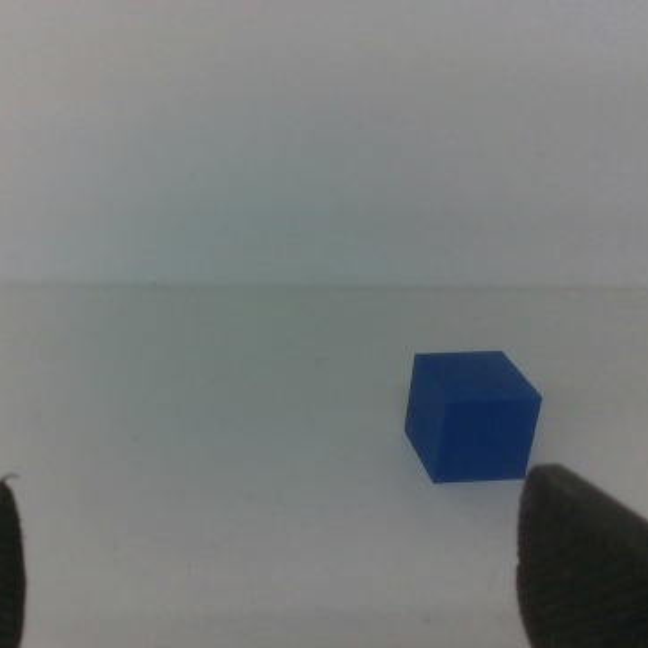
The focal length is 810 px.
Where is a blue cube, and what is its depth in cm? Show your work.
Position in the image: (472, 418)
Endpoints: (405, 417), (537, 417)
Apparent size = 537 - 405 = 132 px
Real size: about 7.0 cm
Distance from the camera = focal length * real size / apparent size = 810 * 7.0 / 132 = 43.0 cm
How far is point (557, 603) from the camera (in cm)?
10.5
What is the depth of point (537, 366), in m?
0.55
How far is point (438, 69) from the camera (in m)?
0.58
